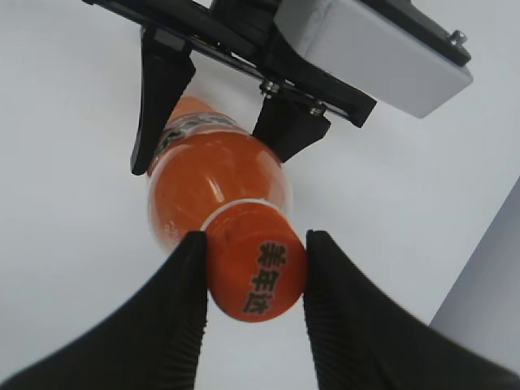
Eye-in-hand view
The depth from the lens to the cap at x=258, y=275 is 108mm.
